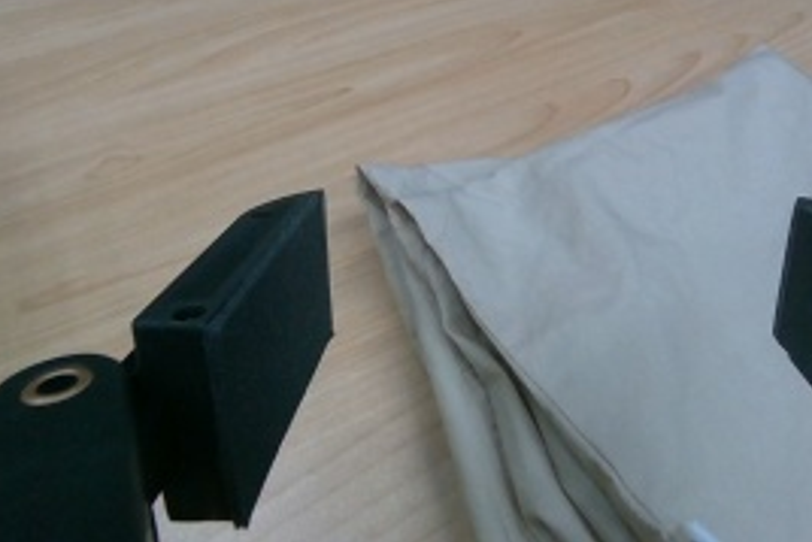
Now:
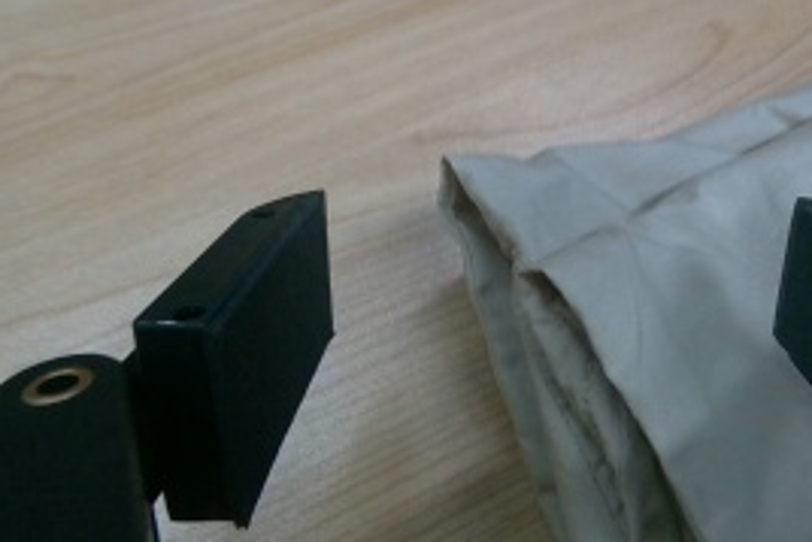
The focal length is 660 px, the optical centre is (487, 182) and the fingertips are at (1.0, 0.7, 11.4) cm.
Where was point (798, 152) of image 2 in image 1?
[551, 149]
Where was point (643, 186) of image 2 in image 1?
[468, 173]
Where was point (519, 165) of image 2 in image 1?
[400, 167]
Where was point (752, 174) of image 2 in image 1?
[524, 161]
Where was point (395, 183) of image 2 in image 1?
[339, 201]
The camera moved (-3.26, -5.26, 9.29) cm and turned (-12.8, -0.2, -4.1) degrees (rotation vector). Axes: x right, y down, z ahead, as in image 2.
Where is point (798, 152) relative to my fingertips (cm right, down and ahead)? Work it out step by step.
Same point in image 1: (551, 149)
Lens distortion: small
Without the rotation = (551, 149) rotated by (12.8, 0.2, 4.1) degrees = (563, 2)
Disparity in x = 563 - 798 = -235 px
Pixels from centre = 563 - 487 = 76 px
Depth = (focal length * move right - pixels from centre * move ahead) / disparity = (660 * (-3.26) - 76 * 9.29) / (-235) = (-2151.6 - 706.04) / (-235) = -2857.64 / (-235) = 12.2 cm
Right of the camera = (x - centre x) * depth / focal length = (798 - 487) * 12.2 / 660 = 5.7 cm
Down from the camera = (y - centre y) * depth / focal length = (152 - 182) * 12.2 / 660 = -0.6 cm
Offset = (right, down, depth) - fingertips = (5.7, -0.6, 12.2) - (1.0, 0.7, 11.4) = (4.7, -1.3, 0.8) cm
Between the fingers? maybe
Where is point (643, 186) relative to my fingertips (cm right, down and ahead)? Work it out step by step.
Same point in image 1: (468, 173)
Lens distortion: small
Without the rotation = (468, 173) rotated by (12.8, 0.2, 4.1) degrees = (476, 21)
Disparity in x = 476 - 643 = -167 px
Pixels from centre = 476 - 487 = -11 px
Depth = (focal length * move right - pixels from centre * move ahead) / disparity = (660 * (-3.26) - (-11) * 9.29) / (-167) = (-2151.6 - (-102.19)) / (-167) = -2049.41 / (-167) = 12.3 cm
Right of the camera = (x - centre x) * depth / focal length = (643 - 487) * 12.3 / 660 = 2.9 cm
Down from the camera = (y - centre y) * depth / focal length = (186 - 182) * 12.3 / 660 = 0.1 cm
Offset = (right, down, depth) - fingertips = (2.9, 0.1, 12.3) - (1.0, 0.7, 11.4) = (1.9, -0.6, 0.9) cm
Between the fingers? maybe
